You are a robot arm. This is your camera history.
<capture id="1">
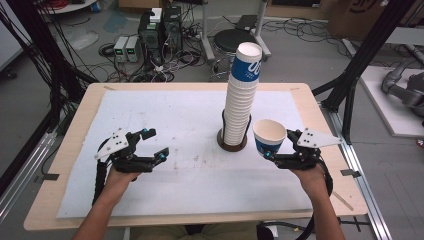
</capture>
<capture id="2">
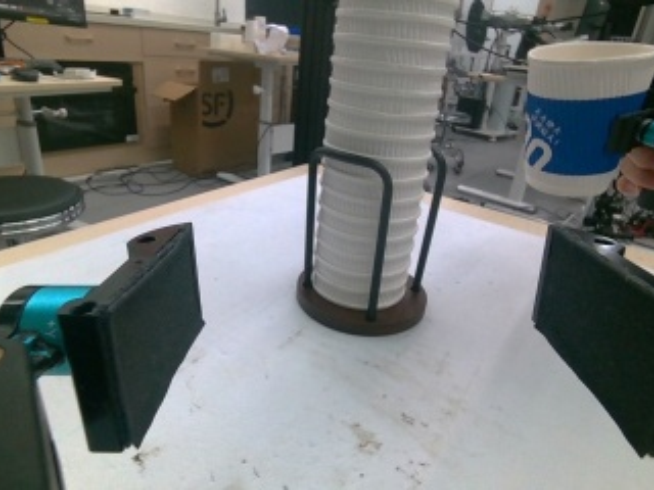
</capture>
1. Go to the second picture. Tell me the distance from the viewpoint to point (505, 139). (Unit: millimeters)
4435 mm
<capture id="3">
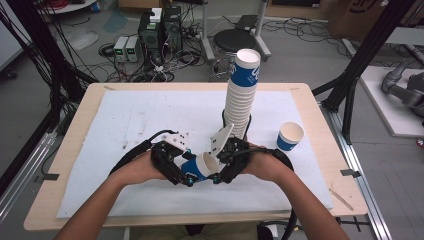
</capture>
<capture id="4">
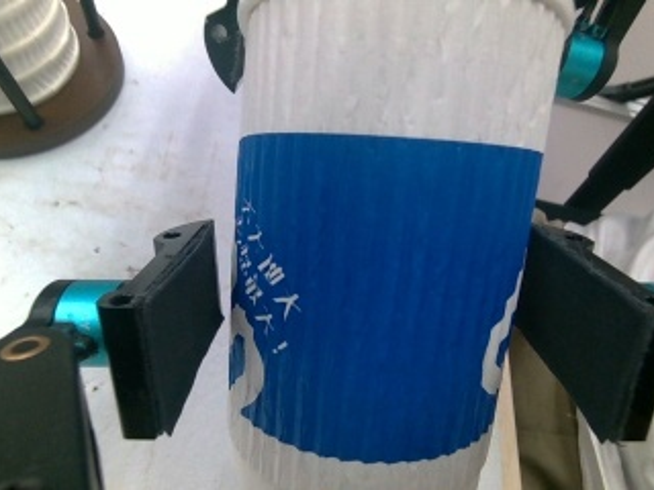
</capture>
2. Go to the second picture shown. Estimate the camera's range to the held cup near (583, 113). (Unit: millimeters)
287 mm
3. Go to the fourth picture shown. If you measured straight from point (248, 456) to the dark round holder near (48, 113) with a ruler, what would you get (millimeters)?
199 mm
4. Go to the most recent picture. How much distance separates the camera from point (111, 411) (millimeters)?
169 mm
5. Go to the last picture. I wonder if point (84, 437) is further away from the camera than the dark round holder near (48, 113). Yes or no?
no
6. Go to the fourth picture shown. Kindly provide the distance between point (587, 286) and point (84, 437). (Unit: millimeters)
76 mm
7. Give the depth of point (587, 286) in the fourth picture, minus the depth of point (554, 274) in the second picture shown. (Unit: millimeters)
-23 mm
